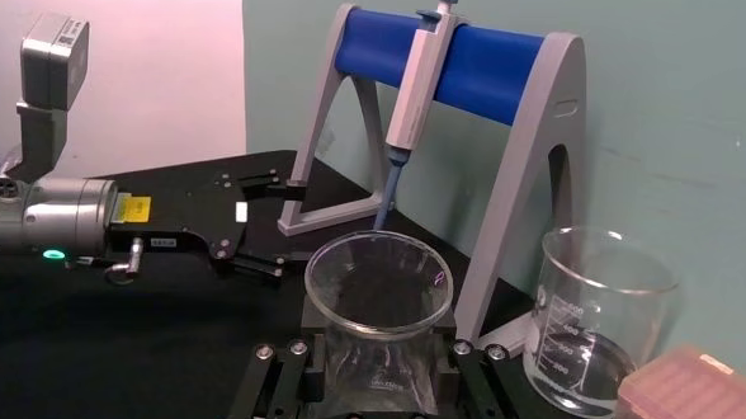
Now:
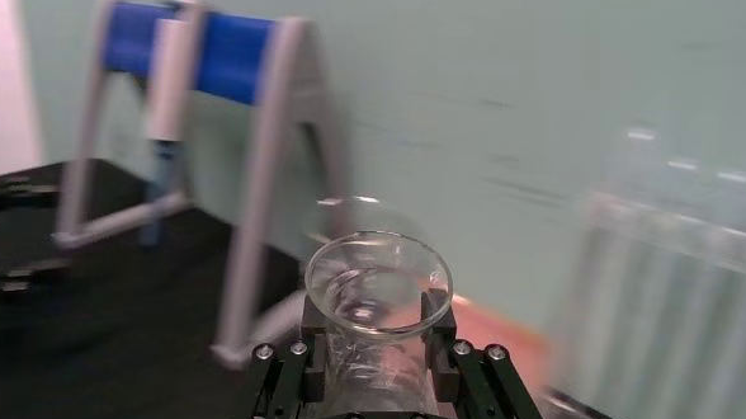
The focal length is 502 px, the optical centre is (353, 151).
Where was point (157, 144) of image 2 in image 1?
[393, 150]
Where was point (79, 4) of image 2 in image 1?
[304, 8]
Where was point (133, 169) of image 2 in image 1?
[334, 166]
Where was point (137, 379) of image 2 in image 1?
hidden
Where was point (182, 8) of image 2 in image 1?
[438, 19]
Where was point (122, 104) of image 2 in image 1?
[333, 103]
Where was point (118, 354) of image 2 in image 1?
hidden
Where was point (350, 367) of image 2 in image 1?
moved
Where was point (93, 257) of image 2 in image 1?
[309, 246]
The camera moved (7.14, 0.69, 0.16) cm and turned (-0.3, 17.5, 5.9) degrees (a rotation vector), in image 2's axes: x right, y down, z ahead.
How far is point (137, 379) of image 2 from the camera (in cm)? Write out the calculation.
Match in image 1: hidden, so can't triangulate
Estimated depth ≈ 38.6 cm
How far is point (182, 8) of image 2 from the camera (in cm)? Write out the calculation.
Match in image 1: (438, 19)
Lens distortion: small
With the camera's turn undone = (438, 19) rotated by (0.3, -17.5, -5.9) degrees = (269, 16)
Parallax in x = 269 - 182 = 87 px
Pixels from centre = 269 - 353 = -84 px
Depth = (focal length * move right - pixels from centre * move ahead) / parallax = (502 * 7.14 - (-84) * 0.16) / 87 = (3584.28 - (-13.44)) / 87 = 3597.72 / 87 = 41.4 cm
